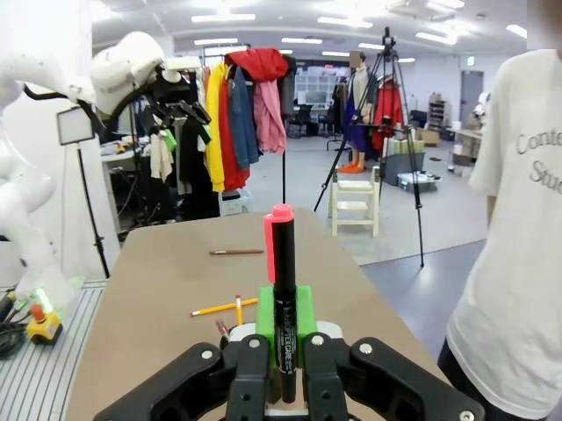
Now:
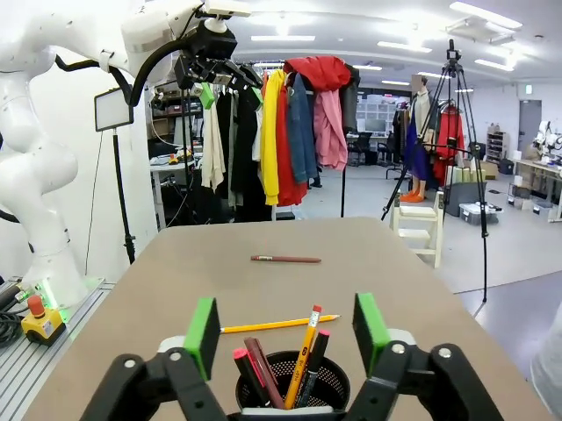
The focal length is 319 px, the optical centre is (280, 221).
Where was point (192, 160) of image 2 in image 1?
[138, 148]
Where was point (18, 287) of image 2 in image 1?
[10, 297]
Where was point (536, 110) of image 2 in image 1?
[477, 81]
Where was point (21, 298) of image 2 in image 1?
[19, 308]
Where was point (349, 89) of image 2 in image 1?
[287, 78]
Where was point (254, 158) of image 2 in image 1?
[199, 149]
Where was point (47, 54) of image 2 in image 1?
[16, 85]
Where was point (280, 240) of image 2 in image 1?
[230, 235]
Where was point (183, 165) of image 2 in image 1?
[130, 154]
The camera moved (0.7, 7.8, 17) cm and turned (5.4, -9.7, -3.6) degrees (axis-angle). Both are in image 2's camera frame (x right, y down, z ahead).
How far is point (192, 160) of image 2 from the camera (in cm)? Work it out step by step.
Match in image 1: (138, 148)
Lens distortion: too large to triangulate
Estimated depth ≈ 308.4 cm
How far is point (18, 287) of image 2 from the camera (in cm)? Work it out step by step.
Match in image 1: (10, 297)
Lens distortion: too large to triangulate
Estimated depth ≈ 69.0 cm
